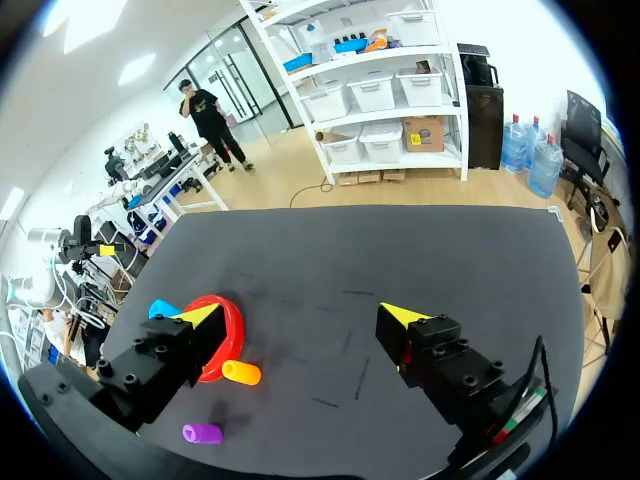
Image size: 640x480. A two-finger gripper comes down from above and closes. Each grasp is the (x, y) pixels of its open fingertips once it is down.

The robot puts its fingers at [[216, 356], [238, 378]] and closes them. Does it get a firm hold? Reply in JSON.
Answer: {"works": false, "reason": "finger_hits_object"}

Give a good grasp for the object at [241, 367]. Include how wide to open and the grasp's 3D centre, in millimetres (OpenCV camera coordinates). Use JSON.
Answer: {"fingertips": [[241, 389], [248, 356]], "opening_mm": 51, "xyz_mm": [-87, 192, 235]}

